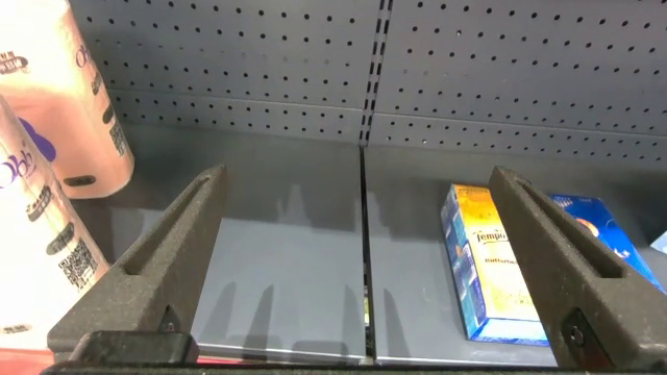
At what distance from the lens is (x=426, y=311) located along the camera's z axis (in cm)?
31.2

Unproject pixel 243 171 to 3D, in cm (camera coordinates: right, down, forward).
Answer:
(-11.4, -2.0, 42.2)

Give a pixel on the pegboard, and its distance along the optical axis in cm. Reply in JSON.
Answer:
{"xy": [470, 63], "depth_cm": 41.0}

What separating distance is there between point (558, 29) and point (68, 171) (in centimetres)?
53.9

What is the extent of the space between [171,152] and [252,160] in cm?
10.4

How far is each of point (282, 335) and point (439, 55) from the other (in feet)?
1.134

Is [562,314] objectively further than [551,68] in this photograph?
No

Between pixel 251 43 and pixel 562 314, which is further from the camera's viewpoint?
pixel 251 43

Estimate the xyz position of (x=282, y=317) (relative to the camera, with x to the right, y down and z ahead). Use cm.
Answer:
(-4.6, 11.2, 29.6)

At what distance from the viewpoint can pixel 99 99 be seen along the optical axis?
1.051 feet

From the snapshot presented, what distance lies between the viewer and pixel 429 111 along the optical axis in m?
0.455

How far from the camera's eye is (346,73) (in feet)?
1.387

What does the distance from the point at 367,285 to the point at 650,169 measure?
0.478m

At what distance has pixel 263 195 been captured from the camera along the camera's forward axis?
15.61 inches

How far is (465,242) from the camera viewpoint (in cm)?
31.7

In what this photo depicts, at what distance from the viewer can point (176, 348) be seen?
61 mm

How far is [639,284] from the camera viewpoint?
2.93 inches

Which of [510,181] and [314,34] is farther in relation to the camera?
[314,34]
